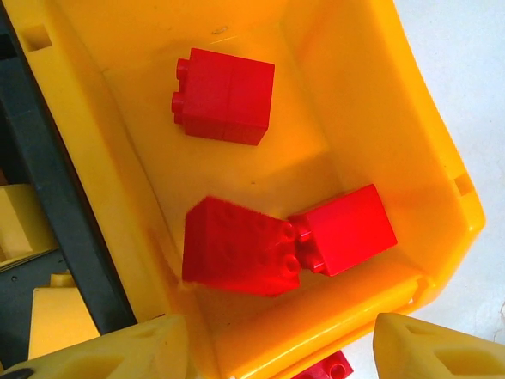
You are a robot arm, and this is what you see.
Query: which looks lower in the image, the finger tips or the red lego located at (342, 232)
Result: the finger tips
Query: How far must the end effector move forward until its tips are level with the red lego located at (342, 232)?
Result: ~7 cm
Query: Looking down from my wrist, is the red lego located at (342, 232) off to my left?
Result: no
